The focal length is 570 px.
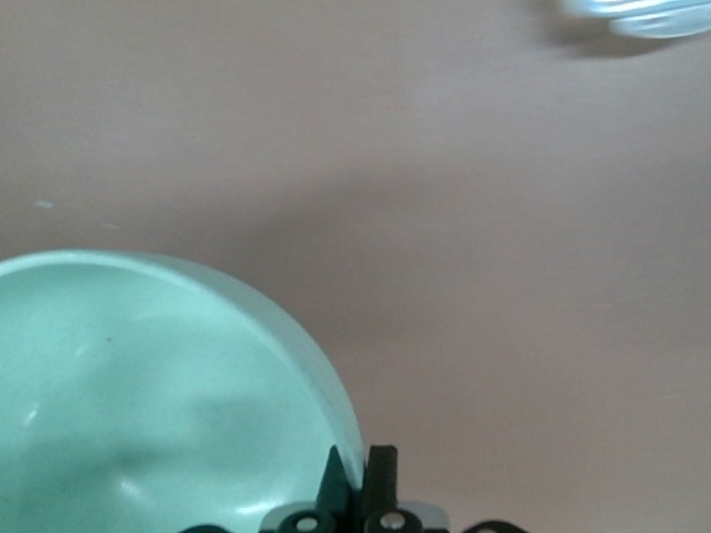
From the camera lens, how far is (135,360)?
0.595ft

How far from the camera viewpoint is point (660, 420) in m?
0.44

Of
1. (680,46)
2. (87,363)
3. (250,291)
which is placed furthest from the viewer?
(680,46)

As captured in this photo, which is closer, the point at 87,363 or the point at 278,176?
the point at 87,363

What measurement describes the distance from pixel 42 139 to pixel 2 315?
36.8 centimetres

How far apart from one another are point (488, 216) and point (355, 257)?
0.353 feet

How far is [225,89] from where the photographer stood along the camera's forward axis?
43.4 centimetres

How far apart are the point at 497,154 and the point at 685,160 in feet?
0.43

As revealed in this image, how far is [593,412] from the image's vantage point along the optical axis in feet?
1.47

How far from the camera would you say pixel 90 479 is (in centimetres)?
18.4

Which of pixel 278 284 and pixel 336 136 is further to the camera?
pixel 278 284

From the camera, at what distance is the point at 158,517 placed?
0.19 m

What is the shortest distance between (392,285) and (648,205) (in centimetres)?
20.0

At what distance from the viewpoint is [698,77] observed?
371 mm

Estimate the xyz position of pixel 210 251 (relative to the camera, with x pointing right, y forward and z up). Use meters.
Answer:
(-0.115, 0.471, 0.012)

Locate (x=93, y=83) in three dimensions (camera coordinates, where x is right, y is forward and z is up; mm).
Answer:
(-199, 451, 140)

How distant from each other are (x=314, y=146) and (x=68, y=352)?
0.29 m

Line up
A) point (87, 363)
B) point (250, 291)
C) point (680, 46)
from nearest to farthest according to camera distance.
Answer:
point (250, 291) < point (87, 363) < point (680, 46)

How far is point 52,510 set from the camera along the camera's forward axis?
0.577ft

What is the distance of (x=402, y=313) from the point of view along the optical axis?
1.496ft

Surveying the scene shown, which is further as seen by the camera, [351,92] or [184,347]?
[351,92]

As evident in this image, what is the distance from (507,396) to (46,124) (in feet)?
1.40

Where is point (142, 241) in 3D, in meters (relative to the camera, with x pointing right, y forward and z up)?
(-0.172, 0.479, 0.020)
